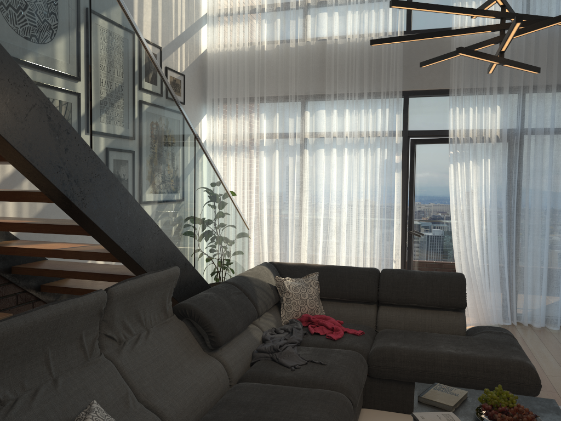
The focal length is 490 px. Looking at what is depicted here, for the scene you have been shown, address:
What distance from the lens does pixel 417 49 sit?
17.5 feet

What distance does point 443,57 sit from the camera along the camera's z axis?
249 cm

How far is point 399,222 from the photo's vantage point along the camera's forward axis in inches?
208

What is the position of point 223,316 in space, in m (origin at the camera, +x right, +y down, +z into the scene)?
(-0.33, 0.62, 2.83)

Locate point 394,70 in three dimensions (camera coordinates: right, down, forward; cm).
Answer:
(122, -150, 523)

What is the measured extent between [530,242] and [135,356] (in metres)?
4.31

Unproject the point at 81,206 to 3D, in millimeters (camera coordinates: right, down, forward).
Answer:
(-867, -15, 2114)

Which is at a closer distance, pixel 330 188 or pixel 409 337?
pixel 409 337

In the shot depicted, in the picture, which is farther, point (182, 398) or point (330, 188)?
point (330, 188)

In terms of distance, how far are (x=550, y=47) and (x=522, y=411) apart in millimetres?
3994

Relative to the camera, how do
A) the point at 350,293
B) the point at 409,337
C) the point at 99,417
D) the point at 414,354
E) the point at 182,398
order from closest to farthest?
the point at 99,417
the point at 182,398
the point at 414,354
the point at 409,337
the point at 350,293

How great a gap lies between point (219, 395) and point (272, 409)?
0.39m

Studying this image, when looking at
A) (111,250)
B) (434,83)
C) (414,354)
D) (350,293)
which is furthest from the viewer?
(434,83)

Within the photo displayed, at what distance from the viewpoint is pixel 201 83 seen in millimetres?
5895

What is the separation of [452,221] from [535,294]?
3.59 ft

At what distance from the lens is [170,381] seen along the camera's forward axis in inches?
89.1

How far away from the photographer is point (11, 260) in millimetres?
3234

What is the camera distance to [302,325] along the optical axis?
3505 millimetres

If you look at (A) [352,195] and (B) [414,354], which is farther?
(A) [352,195]

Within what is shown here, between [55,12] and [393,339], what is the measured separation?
8.80ft

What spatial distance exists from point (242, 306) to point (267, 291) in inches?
19.9

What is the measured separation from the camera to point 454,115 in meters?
5.05

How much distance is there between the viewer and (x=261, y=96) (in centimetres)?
578
